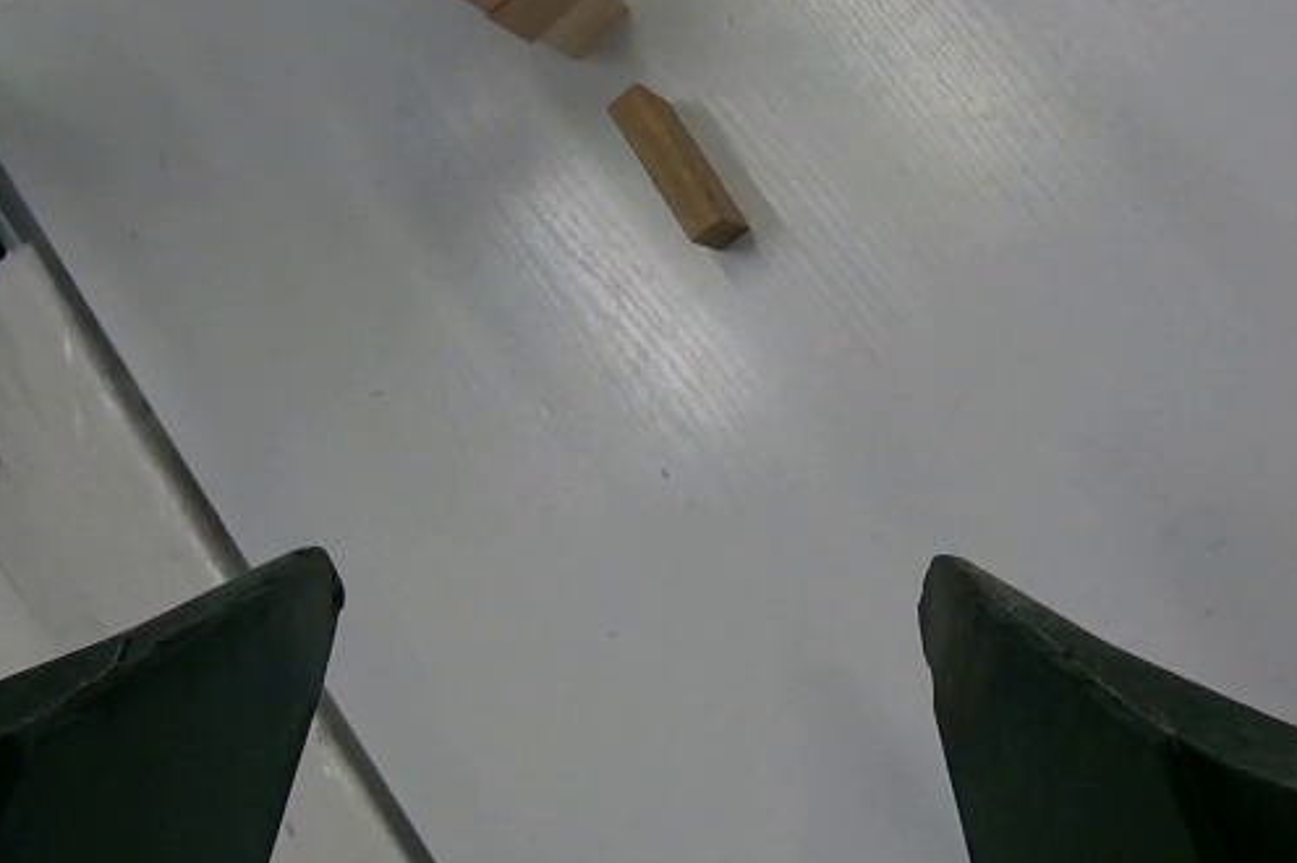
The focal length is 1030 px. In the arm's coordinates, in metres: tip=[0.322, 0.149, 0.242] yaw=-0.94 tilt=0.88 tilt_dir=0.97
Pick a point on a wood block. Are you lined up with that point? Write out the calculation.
Wood block: pixel (644, 113)
Where the gripper would land, going straight down: (899, 462)
Gap right in the image ≈ -0.083 m
Gap up in the image ≈ 0.122 m
Image right, in the arm's axes = (cos(yaw), sin(yaw)) = (cos(-0.94), sin(-0.94)) = (0.590, -0.808)
Image up, in the arm's axes = (-sin(yaw), cos(yaw)) = (0.808, 0.590)
Move = gap right * image right + gap up * image up = -0.083 * (0.590, -0.808) + 0.122 * (0.808, 0.590) = (0.050, 0.139) m
Target = tip + move = (0.322, 0.149) + (0.050, 0.139) = (0.372, 0.288) m
Distance to move = sqrt(0.050^2 + 0.139^2) = 0.148 m
Lined up (within 0.02 m)? 0.148 >= 0.02, so no
